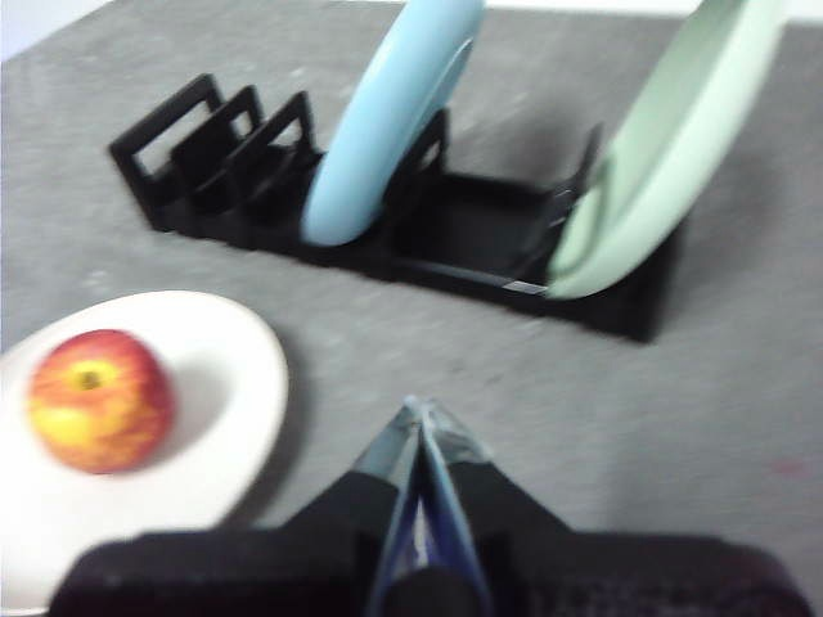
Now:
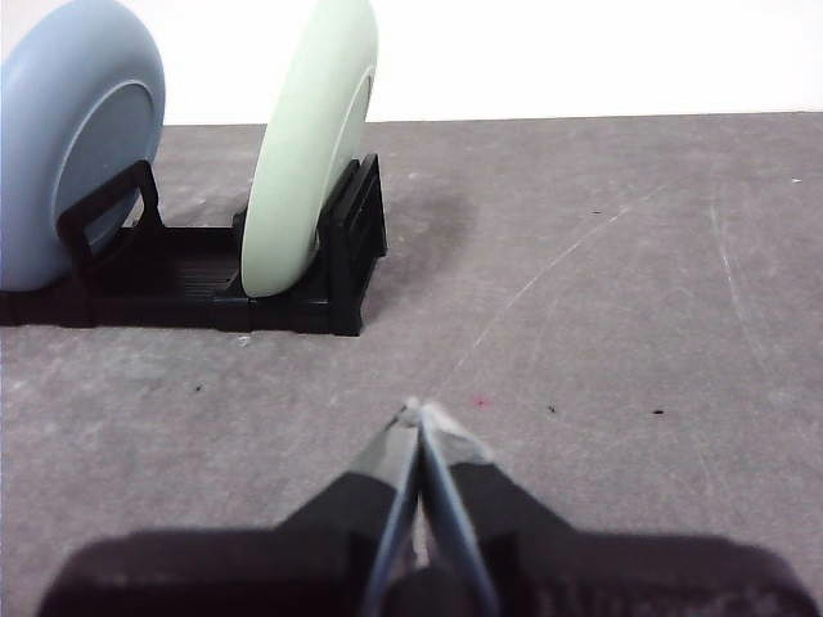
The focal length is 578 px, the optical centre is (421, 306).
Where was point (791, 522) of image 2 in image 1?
out of view
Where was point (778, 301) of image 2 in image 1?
out of view
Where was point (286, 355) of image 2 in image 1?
[575, 356]
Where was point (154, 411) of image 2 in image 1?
[459, 397]
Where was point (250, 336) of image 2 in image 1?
[540, 322]
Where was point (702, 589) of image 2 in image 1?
on the gripper
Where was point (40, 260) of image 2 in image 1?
[360, 228]
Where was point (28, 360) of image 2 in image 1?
[342, 311]
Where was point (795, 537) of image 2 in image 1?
out of view
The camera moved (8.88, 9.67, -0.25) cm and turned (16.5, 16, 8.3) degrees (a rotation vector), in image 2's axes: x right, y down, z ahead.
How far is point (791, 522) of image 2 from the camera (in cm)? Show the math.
Same point in image 1: out of view, so can't triangulate
Depth: about 24.0 cm
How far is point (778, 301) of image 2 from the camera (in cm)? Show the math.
Same point in image 1: out of view, so can't triangulate
Depth: about 36.9 cm
